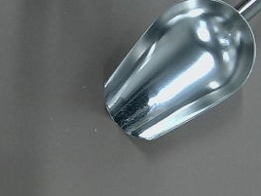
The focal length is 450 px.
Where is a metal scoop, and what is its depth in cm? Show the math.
Pixel: (186, 69)
Edge pixels: (184, 1), (251, 69)
Span in the image = √((251 − 184)² + (69 − 1)²) = 95 px
True span ≈ 8.6 cm
Depth = focal length × true span / span in the image = 450 × 8.6 / 95 = 40.7 cm
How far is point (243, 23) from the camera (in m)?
0.404
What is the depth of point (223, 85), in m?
0.416
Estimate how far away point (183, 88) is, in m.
0.417
